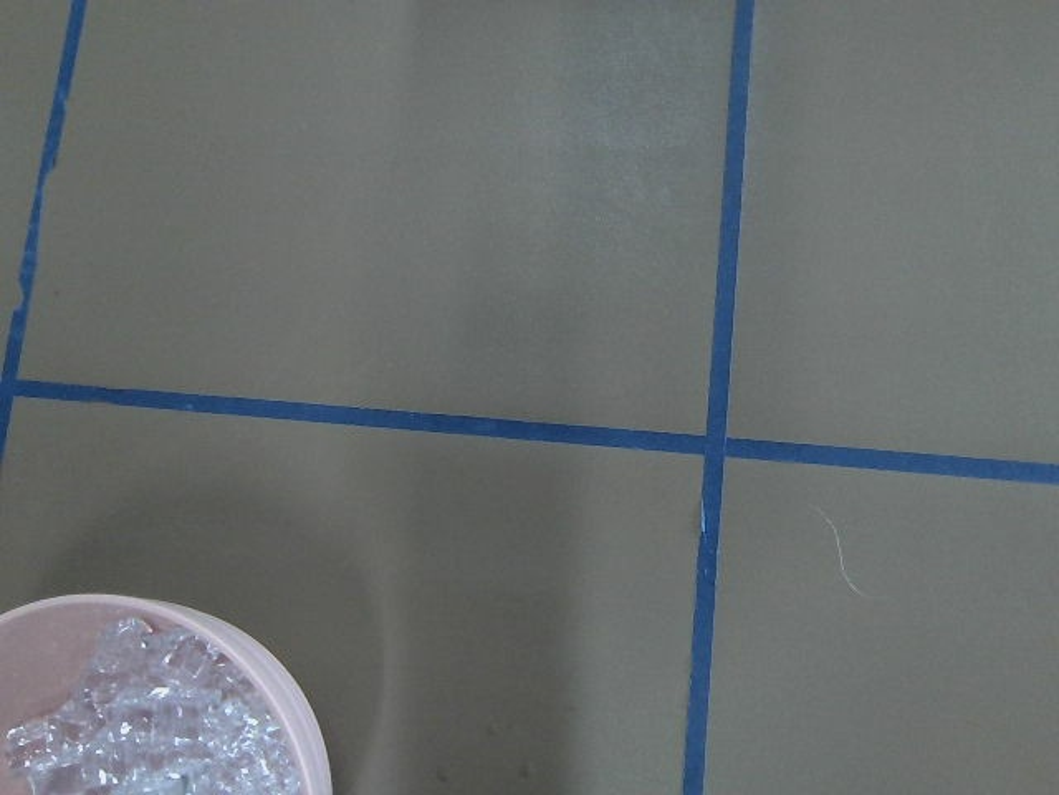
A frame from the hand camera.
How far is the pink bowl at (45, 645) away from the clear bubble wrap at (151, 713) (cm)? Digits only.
5.9

